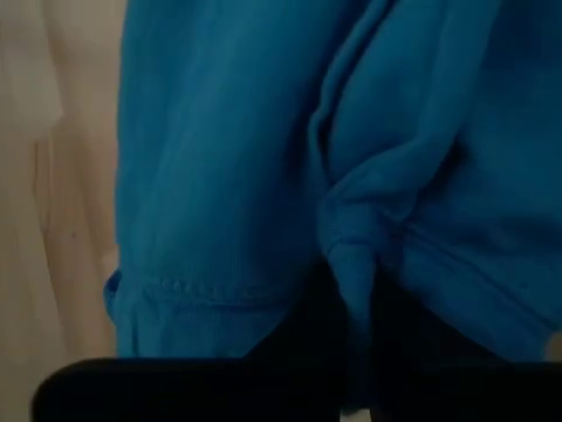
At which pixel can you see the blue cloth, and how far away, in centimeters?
(285,176), 10.9 centimeters

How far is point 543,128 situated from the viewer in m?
0.09

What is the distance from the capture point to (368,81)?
97 mm

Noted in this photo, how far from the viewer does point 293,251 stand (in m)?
0.11

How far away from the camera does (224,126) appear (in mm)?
108

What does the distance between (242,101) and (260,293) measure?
0.06 metres

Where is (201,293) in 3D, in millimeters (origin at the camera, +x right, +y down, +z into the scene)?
(-23, 24, 114)

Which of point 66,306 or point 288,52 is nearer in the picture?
point 288,52

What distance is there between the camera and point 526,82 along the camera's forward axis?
8.6cm

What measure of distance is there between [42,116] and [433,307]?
0.20 m

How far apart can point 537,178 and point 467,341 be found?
0.161 feet

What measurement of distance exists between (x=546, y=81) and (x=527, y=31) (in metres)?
0.01

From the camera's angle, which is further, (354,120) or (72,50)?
(72,50)

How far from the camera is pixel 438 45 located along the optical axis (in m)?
0.09

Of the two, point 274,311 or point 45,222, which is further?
point 45,222

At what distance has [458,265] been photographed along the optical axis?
9.3 centimetres

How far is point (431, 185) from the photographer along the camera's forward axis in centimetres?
9.6

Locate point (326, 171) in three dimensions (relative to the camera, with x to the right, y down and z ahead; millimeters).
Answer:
(13, -11, 105)
